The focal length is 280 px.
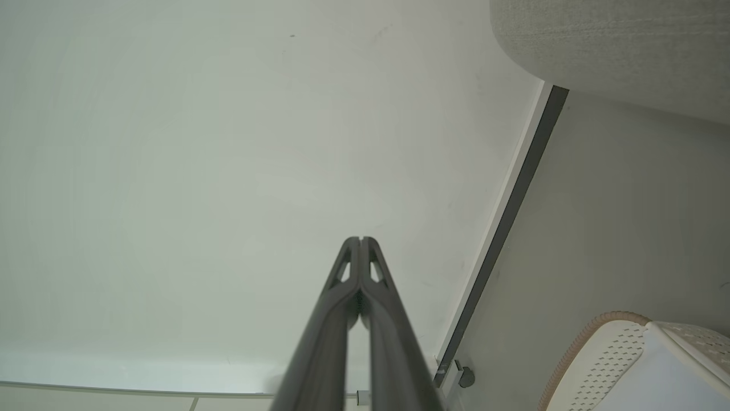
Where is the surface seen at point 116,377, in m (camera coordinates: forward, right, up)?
(1.017, -0.942, -0.572)

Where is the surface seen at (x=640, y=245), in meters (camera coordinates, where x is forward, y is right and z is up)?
(0.425, 0.442, -0.029)

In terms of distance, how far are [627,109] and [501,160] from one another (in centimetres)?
24.2

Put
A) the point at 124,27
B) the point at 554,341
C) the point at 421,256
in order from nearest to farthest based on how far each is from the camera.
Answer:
the point at 124,27
the point at 554,341
the point at 421,256

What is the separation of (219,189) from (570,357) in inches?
29.01

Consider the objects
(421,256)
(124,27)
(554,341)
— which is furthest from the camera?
(421,256)

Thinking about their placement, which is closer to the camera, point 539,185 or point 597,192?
point 597,192

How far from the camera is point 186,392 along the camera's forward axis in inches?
41.12

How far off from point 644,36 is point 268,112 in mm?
562

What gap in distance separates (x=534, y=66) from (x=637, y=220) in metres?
0.334

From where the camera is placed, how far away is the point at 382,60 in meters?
0.528

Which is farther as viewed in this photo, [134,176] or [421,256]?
[421,256]

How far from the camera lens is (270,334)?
0.931 meters

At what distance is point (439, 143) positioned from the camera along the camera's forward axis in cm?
62.3

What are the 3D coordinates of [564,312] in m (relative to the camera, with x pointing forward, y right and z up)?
(0.570, 0.420, -0.177)

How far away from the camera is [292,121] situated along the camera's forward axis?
0.579 meters

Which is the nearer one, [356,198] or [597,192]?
[597,192]

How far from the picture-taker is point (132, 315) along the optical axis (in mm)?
846

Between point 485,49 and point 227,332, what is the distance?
1040 mm

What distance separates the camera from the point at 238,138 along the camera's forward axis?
591 millimetres

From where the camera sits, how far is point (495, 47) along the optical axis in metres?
0.527

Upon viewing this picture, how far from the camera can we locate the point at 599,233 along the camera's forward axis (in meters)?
0.499

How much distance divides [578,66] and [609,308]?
0.445m
